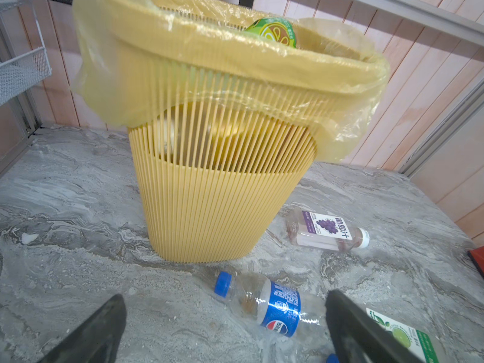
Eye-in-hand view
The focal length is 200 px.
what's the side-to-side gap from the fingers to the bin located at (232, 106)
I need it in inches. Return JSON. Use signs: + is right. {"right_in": 0.3}
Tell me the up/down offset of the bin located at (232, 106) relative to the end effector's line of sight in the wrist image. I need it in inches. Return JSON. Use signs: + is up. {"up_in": 2.8}
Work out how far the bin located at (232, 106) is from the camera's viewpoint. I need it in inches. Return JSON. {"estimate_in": 5.8}
